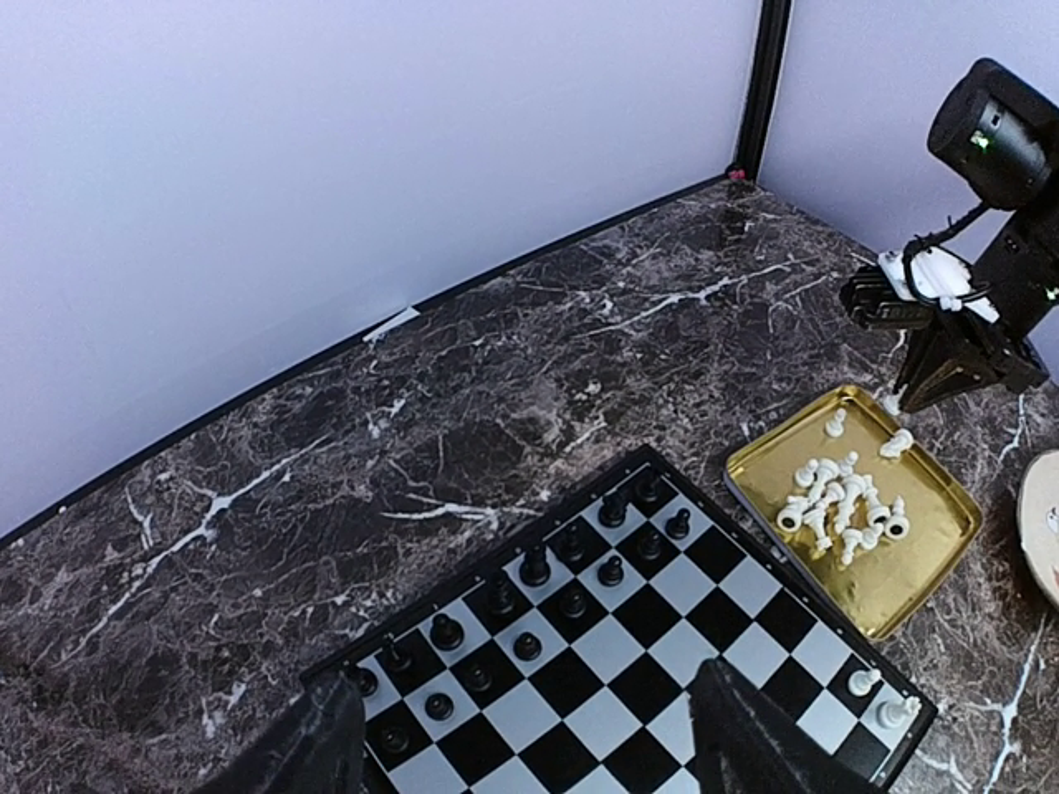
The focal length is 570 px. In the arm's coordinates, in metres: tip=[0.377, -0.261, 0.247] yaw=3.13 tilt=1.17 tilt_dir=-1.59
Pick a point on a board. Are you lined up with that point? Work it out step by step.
Board: pixel (583, 718)
Going straight down, the gripper lands at: (524, 788)
Error right in the image ≈ 0.033 m
Error up in the image ≈ 0.038 m
Image right, in the arm's axes = (cos(yaw), sin(yaw)) = (cos(3.13), sin(3.13)) = (-1.000, 0.012)
Image up, in the arm's axes = (-sin(yaw), cos(yaw)) = (-0.012, -1.000)
Move = error right × image right + error up × image up = 0.033 × (-1.000, 0.012) + 0.038 × (-0.012, -1.000) = (-0.033, -0.038) m
New position = tip + move = (0.377, -0.261) + (-0.033, -0.038) = (0.344, -0.299) m
Length of the move = √((-0.033)² + (-0.038)²) = 0.050 m
Lined up (within 0.02 m)? 0.050 ≥ 0.02, so no
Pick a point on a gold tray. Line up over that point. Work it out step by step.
Gold tray: pixel (887, 583)
Going straight down, the gripper lands at: (524, 788)
Error right in the image ≈ 0.258 m
Error up in the image ≈ 0.105 m
Image right, in the arm's axes = (cos(yaw), sin(yaw)) = (cos(3.13), sin(3.13)) = (-1.000, 0.012)
Image up, in the arm's axes = (-sin(yaw), cos(yaw)) = (-0.012, -1.000)
Move = error right × image right + error up × image up = 0.258 × (-1.000, 0.012) + 0.105 × (-0.012, -1.000) = (-0.259, -0.102) m
New position = tip + move = (0.377, -0.261) + (-0.259, -0.102) = (0.118, -0.363) m
Length of the move = √((-0.259)² + (-0.102)²) = 0.278 m
Lined up before moving (within 0.02 m)? 0.278 ≥ 0.02, so no
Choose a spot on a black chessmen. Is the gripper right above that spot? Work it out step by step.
Black chessmen: pixel (535, 571)
Going straight down, the gripper lands at: (524, 788)
Error right in the image ≈ 0.008 m
Error up in the image ≈ 0.125 m
Image right, in the arm's axes = (cos(yaw), sin(yaw)) = (cos(3.13), sin(3.13)) = (-1.000, 0.012)
Image up, in the arm's axes = (-sin(yaw), cos(yaw)) = (-0.012, -1.000)
Move = error right × image right + error up × image up = 0.008 × (-1.000, 0.012) + 0.125 × (-0.012, -1.000) = (-0.009, -0.125) m
New position = tip + move = (0.377, -0.261) + (-0.009, -0.125) = (0.368, -0.386) m
Length of the move = √((-0.009)² + (-0.125)²) = 0.125 m
Lined up (within 0.02 m)? 0.125 ≥ 0.02, so no
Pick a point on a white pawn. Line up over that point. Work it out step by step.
White pawn: pixel (836, 425)
Going straight down, the gripper lands at: (524, 788)
Error right in the image ≈ 0.258 m
Error up in the image ≈ 0.242 m
Image right, in the arm's axes = (cos(yaw), sin(yaw)) = (cos(3.13), sin(3.13)) = (-1.000, 0.012)
Image up, in the arm's axes = (-sin(yaw), cos(yaw)) = (-0.012, -1.000)
Move = error right × image right + error up × image up = 0.258 × (-1.000, 0.012) + 0.242 × (-0.012, -1.000) = (-0.261, -0.239) m
New position = tip + move = (0.377, -0.261) + (-0.261, -0.239) = (0.116, -0.500) m
Length of the move = √((-0.261)² + (-0.239)²) = 0.354 m
Lined up before moving (within 0.02 m)? 0.354 ≥ 0.02, so no
